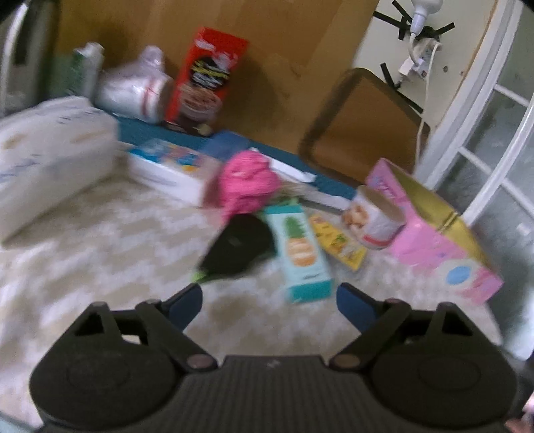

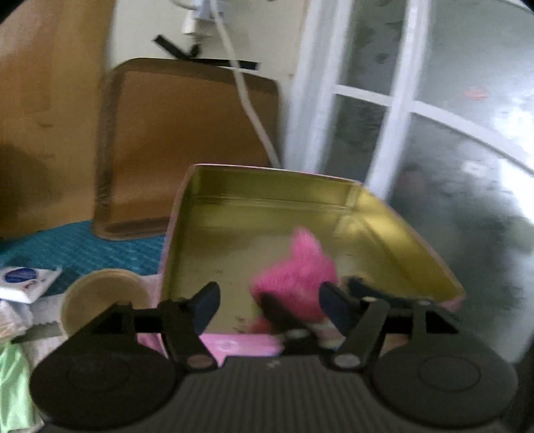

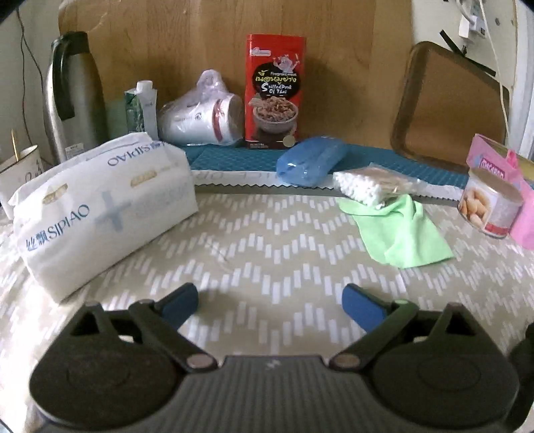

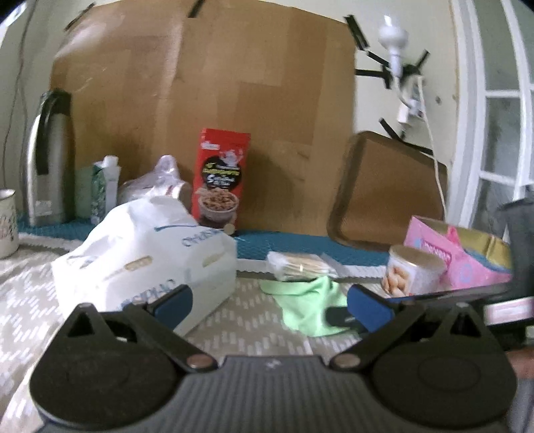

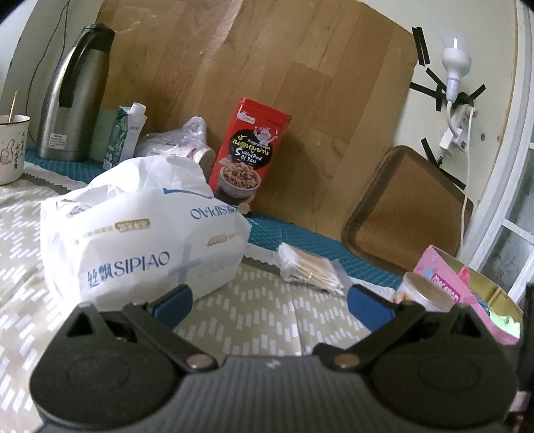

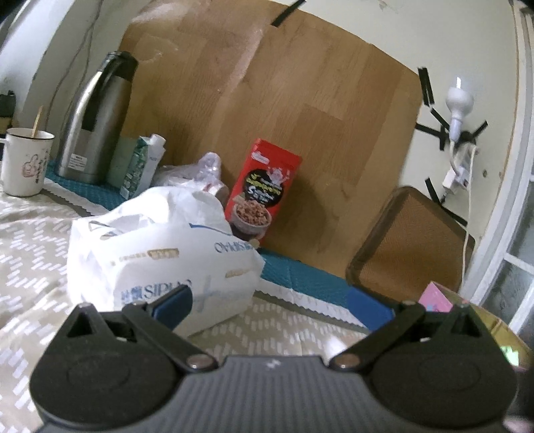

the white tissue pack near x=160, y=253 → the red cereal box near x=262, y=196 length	28.0 cm
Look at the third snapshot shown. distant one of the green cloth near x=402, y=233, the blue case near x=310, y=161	The blue case
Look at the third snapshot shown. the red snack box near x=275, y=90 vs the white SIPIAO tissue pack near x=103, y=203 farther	The red snack box
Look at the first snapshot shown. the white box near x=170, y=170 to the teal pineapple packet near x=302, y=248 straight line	14.5 cm
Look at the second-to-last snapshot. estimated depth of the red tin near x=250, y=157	36.6 cm
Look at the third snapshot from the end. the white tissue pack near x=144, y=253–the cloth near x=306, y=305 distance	15.9 cm
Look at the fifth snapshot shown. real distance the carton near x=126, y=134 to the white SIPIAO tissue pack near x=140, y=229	31.8 cm
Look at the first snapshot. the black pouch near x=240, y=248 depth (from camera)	20.6 cm
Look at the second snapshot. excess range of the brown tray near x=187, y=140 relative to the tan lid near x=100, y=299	22.5 cm
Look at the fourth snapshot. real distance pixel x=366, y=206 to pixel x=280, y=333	43.5 cm
